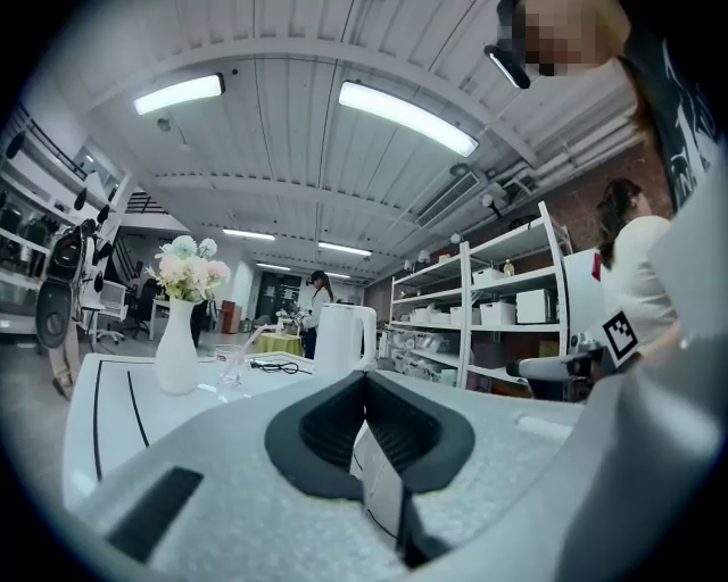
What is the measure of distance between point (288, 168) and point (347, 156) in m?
0.92

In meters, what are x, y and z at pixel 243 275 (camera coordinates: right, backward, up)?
(-3.804, -4.796, 0.356)

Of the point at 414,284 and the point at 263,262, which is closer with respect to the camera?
the point at 414,284

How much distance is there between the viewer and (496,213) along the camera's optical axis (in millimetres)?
1698

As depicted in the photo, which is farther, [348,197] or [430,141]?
[348,197]

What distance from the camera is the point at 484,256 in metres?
1.92

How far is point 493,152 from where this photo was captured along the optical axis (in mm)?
1433

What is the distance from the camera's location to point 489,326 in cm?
147.7

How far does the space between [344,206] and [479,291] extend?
2322mm

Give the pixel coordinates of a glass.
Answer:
(231, 367)

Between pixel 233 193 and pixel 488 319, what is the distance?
4418 mm

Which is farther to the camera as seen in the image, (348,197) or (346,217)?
(346,217)

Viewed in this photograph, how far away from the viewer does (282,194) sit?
2378mm

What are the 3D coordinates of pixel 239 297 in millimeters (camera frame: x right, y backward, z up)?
(-3886, -4672, -326)

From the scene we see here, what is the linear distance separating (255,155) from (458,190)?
2802mm

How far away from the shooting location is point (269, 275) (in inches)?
194.43

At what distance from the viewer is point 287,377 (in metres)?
0.48

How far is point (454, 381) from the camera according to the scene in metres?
1.69
